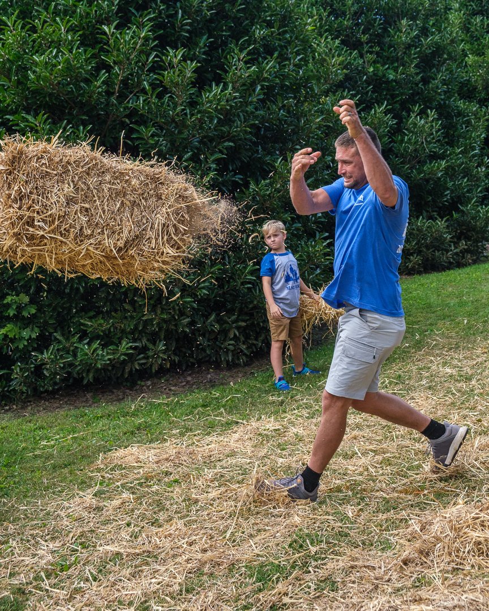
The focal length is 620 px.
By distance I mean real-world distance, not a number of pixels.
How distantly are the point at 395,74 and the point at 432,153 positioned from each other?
68.7 inches

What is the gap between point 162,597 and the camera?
3014mm

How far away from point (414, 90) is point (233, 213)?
7981mm

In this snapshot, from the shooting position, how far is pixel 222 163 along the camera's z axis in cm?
721

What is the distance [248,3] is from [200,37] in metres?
0.80

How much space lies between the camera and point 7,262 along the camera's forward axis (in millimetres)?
6465

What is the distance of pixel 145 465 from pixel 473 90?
14.6 meters

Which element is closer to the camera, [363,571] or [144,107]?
[363,571]

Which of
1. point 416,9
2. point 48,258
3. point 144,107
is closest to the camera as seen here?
point 48,258

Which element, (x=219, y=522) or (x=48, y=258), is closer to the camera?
(x=219, y=522)

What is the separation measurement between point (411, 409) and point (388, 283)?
34.3 inches

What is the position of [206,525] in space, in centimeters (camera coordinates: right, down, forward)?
(-22, 132, 369)

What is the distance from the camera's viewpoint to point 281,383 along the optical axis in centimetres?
639

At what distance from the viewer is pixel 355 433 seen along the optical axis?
4.96 metres

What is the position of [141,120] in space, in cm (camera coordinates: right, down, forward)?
(-111, -200, 665)

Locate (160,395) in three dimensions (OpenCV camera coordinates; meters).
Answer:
(-0.90, 0.96, 6.62)

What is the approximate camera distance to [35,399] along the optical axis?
6.76 metres

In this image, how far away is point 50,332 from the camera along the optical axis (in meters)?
6.77

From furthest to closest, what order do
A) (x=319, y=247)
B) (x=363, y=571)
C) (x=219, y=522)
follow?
(x=319, y=247) → (x=219, y=522) → (x=363, y=571)

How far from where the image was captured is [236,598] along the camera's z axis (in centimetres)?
295

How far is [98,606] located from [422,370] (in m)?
4.44

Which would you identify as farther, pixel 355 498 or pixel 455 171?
pixel 455 171

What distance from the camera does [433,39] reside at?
12.7 m
